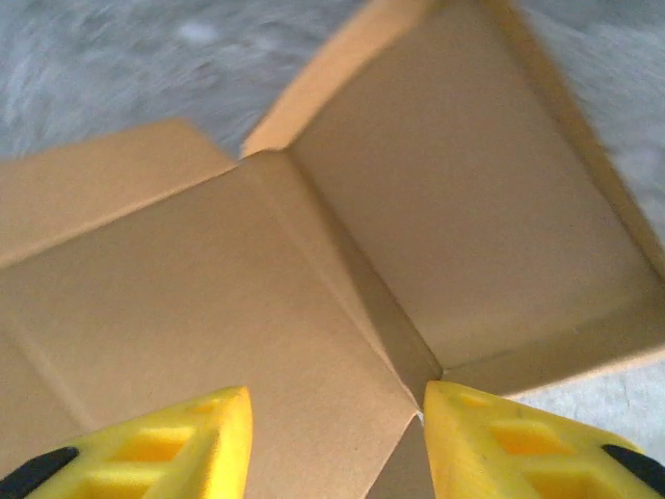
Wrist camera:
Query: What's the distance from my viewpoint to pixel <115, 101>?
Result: 33.6 centimeters
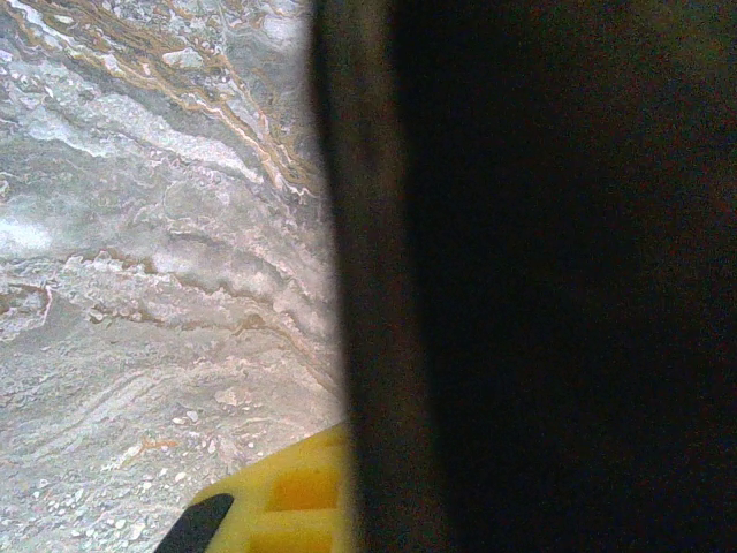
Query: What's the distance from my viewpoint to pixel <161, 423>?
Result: 17.7 centimeters
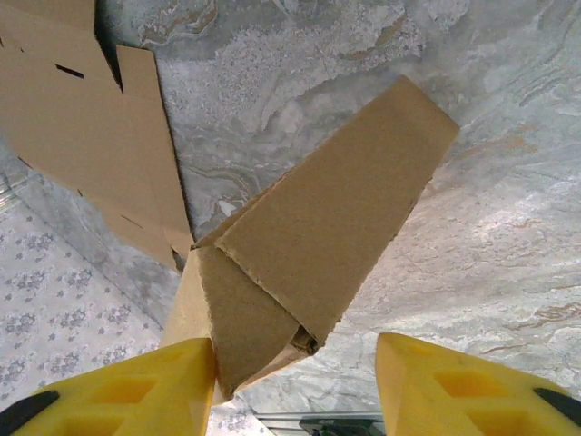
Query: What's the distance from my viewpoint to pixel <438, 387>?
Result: 6.4 centimeters
